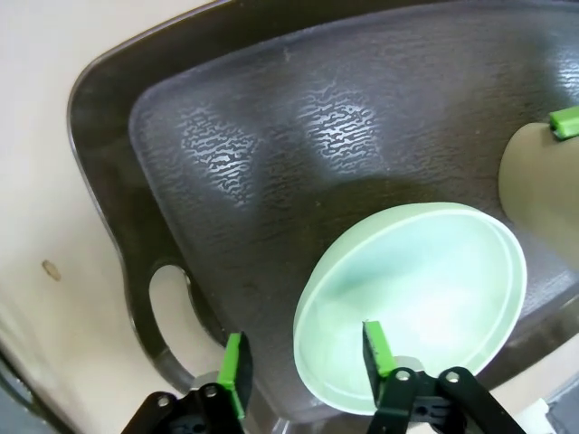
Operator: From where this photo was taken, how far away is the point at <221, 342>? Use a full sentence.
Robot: In camera coordinates, the point at <221, 342> has a depth of 17.4 centimeters.
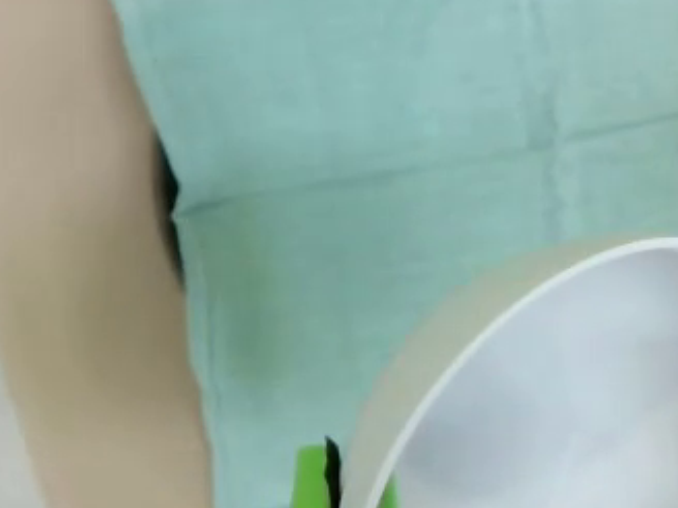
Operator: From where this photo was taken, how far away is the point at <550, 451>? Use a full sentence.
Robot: In camera coordinates, the point at <550, 451> has a depth of 17.5 centimeters.
